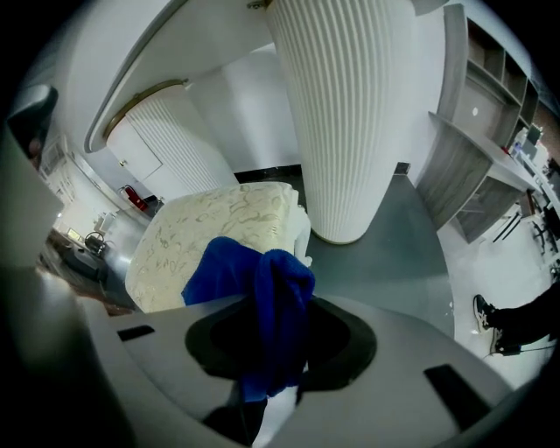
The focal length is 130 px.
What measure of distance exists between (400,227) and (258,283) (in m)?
0.72

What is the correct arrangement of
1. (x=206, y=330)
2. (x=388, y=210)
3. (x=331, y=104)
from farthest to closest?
(x=388, y=210) > (x=331, y=104) > (x=206, y=330)

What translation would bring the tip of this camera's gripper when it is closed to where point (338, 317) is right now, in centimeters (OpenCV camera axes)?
(3.9, 0.0, -4.4)

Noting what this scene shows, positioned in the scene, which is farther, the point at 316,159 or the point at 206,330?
the point at 316,159

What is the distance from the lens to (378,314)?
0.06 m

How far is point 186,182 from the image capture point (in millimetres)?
454

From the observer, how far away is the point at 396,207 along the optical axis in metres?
0.56

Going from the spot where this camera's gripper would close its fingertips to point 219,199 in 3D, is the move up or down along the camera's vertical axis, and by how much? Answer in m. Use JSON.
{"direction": "up", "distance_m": 0.091}

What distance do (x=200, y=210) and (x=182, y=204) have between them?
7.3cm

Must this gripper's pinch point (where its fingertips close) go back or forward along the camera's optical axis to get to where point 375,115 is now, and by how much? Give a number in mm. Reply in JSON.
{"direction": "forward", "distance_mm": 44}

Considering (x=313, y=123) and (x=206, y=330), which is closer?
(x=206, y=330)

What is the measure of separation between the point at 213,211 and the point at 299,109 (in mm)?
267

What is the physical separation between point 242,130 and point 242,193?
687 mm

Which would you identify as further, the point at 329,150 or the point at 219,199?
the point at 329,150

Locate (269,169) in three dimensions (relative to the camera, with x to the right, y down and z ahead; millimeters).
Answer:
(-83, -374, 867)

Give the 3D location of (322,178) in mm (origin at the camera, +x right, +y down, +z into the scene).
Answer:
(107, -119, 333)

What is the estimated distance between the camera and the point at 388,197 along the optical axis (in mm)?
603

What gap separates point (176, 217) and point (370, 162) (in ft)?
1.29

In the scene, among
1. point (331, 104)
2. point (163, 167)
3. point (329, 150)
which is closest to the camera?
point (331, 104)

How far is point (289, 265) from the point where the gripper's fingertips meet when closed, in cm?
3.0

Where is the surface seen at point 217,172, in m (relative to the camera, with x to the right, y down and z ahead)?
(-0.300, -0.237, 0.557)

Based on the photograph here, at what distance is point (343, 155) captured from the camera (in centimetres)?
24.3

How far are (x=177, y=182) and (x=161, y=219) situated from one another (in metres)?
0.31

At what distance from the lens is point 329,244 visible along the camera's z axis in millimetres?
555

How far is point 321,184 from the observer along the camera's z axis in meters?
0.35

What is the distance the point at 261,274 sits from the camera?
0.285 feet

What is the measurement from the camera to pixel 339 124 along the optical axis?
0.19 m
